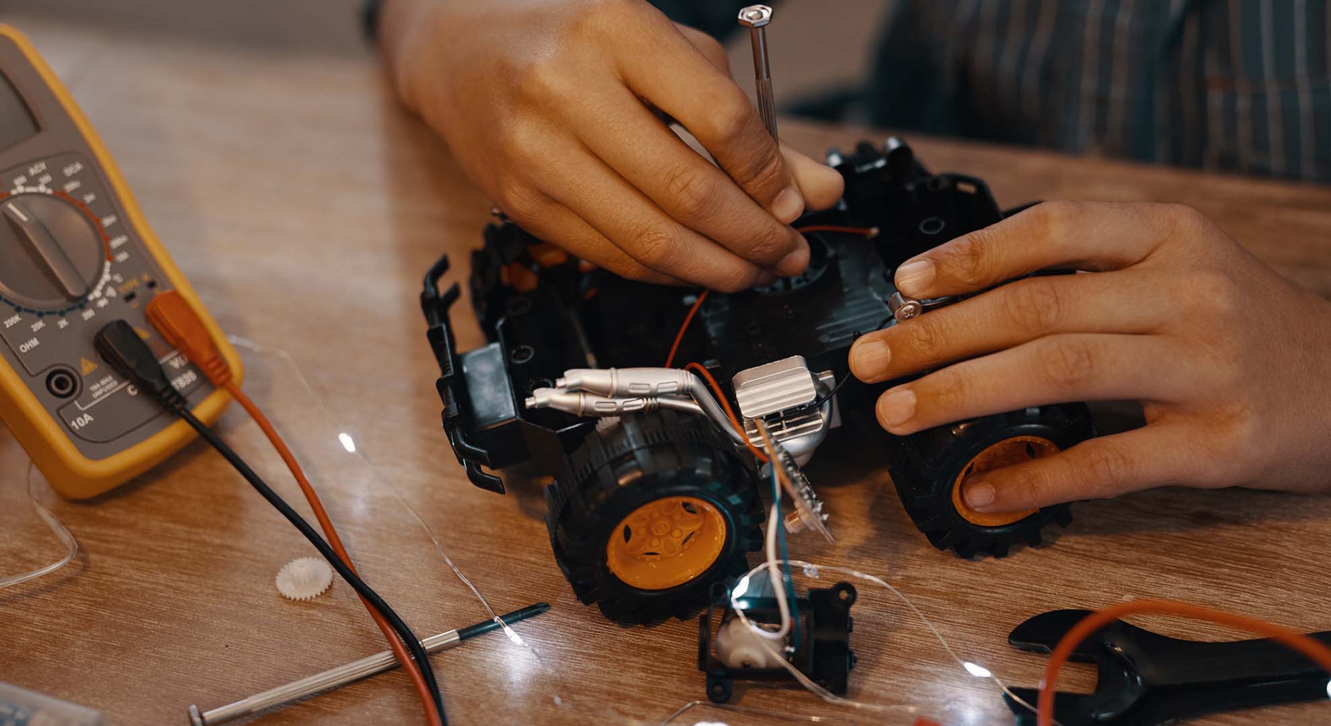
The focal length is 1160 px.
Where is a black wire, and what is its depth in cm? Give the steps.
Position in the image: (325, 552)
Opposite edges: (187, 408), (448, 720)
Span in pixels = sqrt((448 - 187)^2 + (720 - 408)^2) = 407 px
Actual span ≈ 11.4 cm
Distance from the camera = focal length * actual span / span in pixels = 1160 * 11.4 / 407 = 32.5 cm
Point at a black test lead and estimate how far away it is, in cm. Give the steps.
Position in the image: (169, 400)
Opposite edges: (101, 328), (445, 720)
Span in pixels = sqrt((445 - 101)^2 + (720 - 328)^2) = 522 px
Actual span ≈ 15.6 cm
Distance from the camera = focal length * actual span / span in pixels = 1160 * 15.6 / 522 = 34.7 cm
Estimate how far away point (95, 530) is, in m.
0.348
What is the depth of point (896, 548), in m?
0.328
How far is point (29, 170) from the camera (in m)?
0.346
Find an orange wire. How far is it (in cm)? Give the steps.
Position in the image: (335, 544)
Opposite edges: (229, 381), (442, 722)
Span in pixels = sqrt((442 - 229)^2 + (722 - 381)^2) = 402 px
Actual span ≈ 11.6 cm
Distance from the camera = focal length * actual span / span in pixels = 1160 * 11.6 / 402 = 33.5 cm
